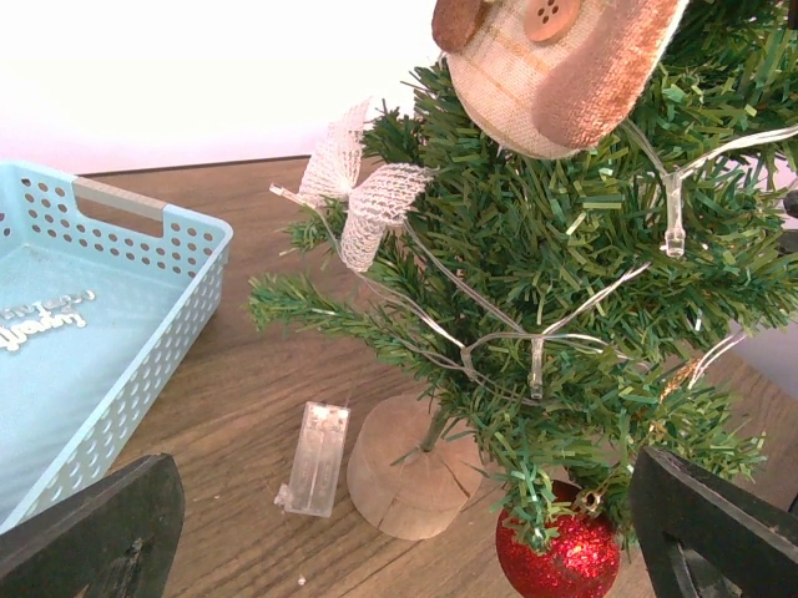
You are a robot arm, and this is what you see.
Input: Where would you grab the red glitter ball seen at (580, 563), its right or left side, to pull it out toward the nearest side edge of the image?
A: left
B: right
Output: B
Input: From the camera's view, which way would the tree seen at (539, 233) have to be slid to move it away from the gripper, right or left?
A: right
B: left
Output: A
